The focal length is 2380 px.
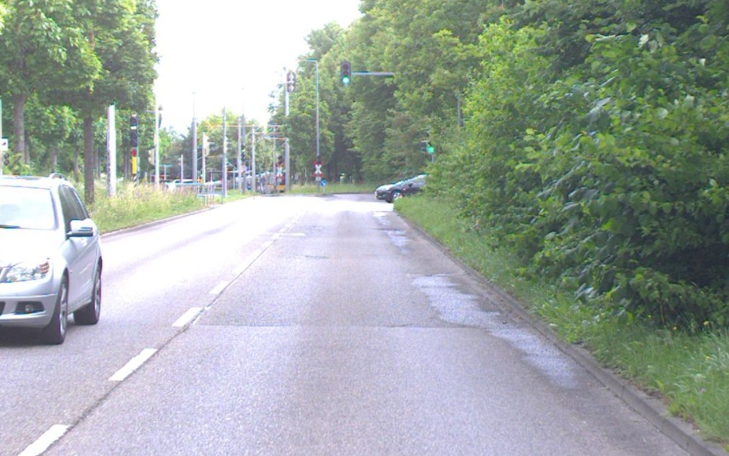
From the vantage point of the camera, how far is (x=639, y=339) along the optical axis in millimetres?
17801

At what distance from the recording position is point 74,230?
21.6 metres

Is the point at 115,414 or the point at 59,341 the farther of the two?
the point at 59,341

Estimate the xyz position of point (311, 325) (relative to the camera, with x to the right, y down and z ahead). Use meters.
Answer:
(-0.52, 0.95, 23.46)

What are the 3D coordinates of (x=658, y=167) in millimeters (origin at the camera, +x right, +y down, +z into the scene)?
(2068, -421, 16716)

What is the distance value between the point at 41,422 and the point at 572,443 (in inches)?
129

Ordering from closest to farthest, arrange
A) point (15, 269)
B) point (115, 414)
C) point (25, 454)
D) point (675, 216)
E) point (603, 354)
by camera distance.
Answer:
1. point (25, 454)
2. point (115, 414)
3. point (675, 216)
4. point (603, 354)
5. point (15, 269)

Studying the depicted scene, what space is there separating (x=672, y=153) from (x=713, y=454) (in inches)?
181

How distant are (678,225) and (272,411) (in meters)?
3.70

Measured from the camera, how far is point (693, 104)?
691 inches

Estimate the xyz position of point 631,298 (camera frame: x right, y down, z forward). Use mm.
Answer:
(2160, 566, 19243)

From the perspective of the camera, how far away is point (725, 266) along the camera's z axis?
18039mm

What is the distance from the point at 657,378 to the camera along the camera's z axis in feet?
52.6

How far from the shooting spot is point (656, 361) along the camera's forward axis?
53.8 ft

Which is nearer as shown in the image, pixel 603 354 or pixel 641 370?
pixel 641 370

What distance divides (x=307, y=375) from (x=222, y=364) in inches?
43.4

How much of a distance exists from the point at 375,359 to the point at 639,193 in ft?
10.8

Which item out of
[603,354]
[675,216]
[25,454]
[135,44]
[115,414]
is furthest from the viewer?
[135,44]

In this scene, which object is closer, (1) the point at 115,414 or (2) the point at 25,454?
(2) the point at 25,454

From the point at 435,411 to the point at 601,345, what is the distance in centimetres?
451

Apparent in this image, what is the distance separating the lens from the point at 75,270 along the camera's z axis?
20775 mm

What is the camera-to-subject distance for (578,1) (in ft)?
74.3

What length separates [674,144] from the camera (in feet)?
54.9
